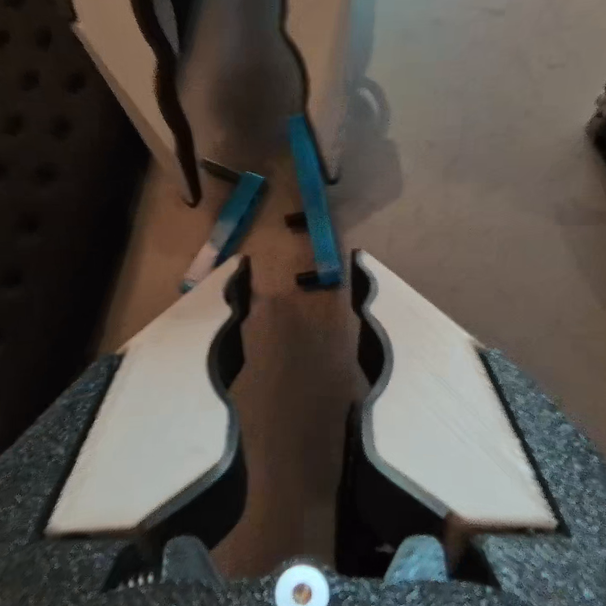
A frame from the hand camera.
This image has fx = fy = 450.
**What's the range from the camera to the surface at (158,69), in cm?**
14.4

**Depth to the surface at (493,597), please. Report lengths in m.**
0.051

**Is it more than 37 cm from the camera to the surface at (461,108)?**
nope

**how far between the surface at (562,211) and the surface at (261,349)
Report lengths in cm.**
11.7

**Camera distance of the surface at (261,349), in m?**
0.168

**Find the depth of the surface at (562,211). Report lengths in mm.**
158

